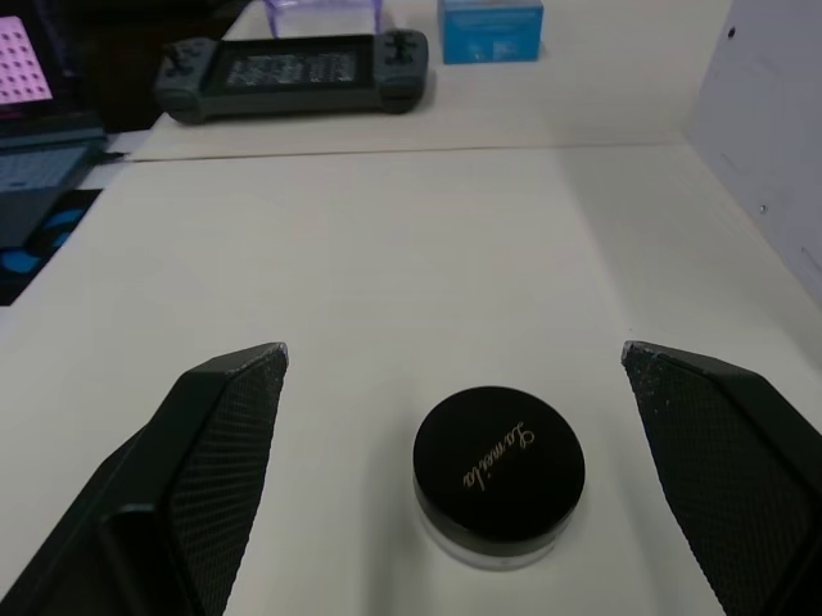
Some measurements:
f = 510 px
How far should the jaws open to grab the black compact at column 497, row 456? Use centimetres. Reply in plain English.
Something like 5 cm.
